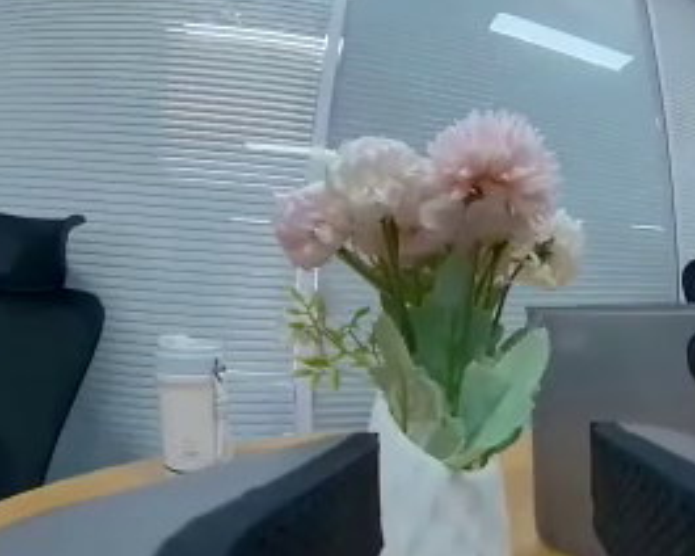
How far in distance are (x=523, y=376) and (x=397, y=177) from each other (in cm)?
9.2

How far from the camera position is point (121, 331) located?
84.4cm

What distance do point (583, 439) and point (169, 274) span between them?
2.673 ft

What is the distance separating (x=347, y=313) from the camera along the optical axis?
86.5 centimetres

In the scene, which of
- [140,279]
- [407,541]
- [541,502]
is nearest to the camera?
[407,541]

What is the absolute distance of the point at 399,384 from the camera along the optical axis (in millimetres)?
150

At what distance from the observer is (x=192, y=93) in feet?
2.83

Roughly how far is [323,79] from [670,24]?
1.33 m

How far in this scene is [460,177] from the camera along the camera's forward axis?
142 mm

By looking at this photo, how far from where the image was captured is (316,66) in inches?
34.54

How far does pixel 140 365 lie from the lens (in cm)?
84.7

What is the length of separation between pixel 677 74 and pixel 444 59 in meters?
0.92

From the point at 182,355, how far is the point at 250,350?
0.38 m

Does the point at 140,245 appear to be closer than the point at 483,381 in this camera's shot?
No

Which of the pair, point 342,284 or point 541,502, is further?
point 342,284

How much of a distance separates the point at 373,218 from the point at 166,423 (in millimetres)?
436

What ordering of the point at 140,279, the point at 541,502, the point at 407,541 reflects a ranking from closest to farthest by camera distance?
the point at 407,541 < the point at 541,502 < the point at 140,279

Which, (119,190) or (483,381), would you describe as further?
(119,190)

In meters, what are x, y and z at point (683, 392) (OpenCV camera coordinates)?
(0.213, 0.085, 0.196)

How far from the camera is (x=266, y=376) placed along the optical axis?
33.56 inches

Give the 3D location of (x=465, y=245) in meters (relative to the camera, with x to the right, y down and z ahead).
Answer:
(0.047, -0.013, 0.155)

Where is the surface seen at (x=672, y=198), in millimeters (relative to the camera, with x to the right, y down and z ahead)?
(993, -235, 930)

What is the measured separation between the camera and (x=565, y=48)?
928 millimetres
